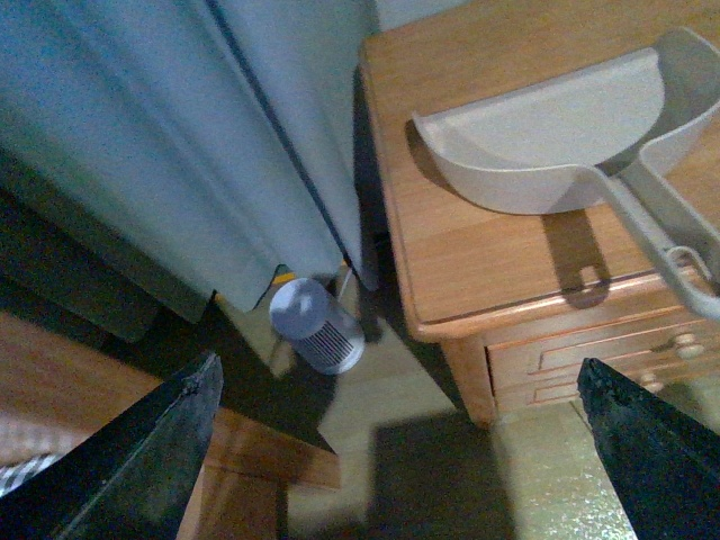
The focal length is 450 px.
[request] How far from the camera would you say the spot at (575, 169) is? A rough figure will do.
[reply] 29 cm
[request] How far from the camera would you say the spot at (344, 416) is? A rough figure will do.
[reply] 84 cm
[request] How far from the camera would you say the spot at (655, 50) is? A rough figure will do.
[reply] 40 cm
[request] How far from the camera would you say the spot at (277, 304) is? A rough figure will do.
[reply] 78 cm
[request] How far from the camera would you say the spot at (523, 516) is? A rough figure will do.
[reply] 66 cm
[request] How far from the camera would you say the spot at (468, 511) is? A rough figure will do.
[reply] 69 cm
[request] Give the depth of the spot at (699, 62) relative to the camera. A rough figure will do.
[reply] 35 cm
